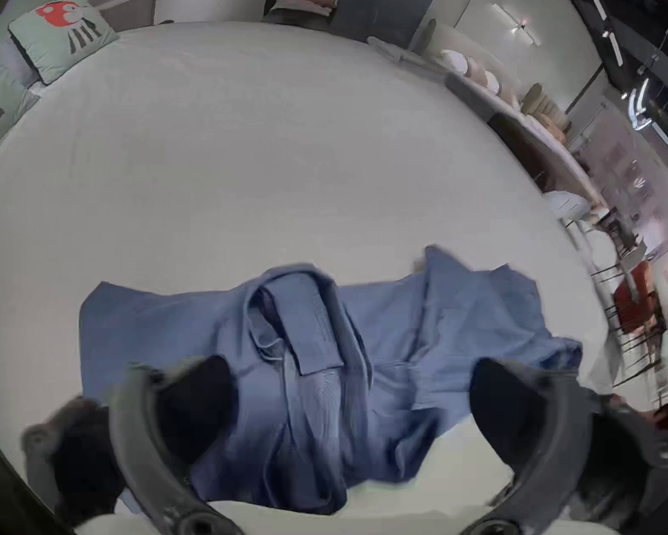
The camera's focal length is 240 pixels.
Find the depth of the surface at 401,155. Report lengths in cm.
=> ~31.6 centimeters
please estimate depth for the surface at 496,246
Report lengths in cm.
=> ~28.7 centimeters
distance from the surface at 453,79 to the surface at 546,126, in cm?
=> ~287.2 centimeters
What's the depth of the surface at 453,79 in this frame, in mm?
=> ~1599 millimeters
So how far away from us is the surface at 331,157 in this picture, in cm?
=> ~26.2 centimeters
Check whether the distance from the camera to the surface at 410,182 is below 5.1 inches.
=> no
